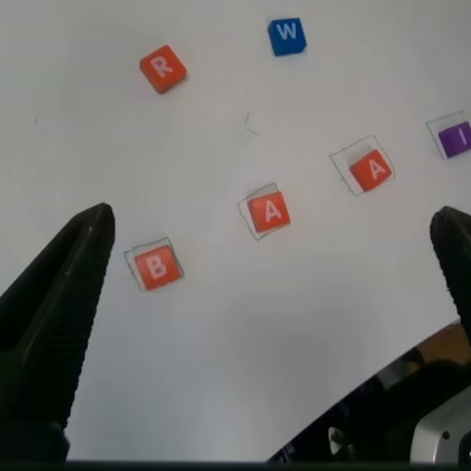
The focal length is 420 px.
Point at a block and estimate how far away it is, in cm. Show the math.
Pixel: (164, 71)
Edges: (152, 52), (173, 84)
Apparent size = √((173 - 152)² + (84 - 52)²) = 38 px
Real size ≈ 3.2 cm
Depth = focal length · real size / apparent size = 420 · 3.2 / 38 = 35.4 cm
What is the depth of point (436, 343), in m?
0.431
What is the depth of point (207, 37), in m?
0.397
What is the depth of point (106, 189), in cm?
35.9
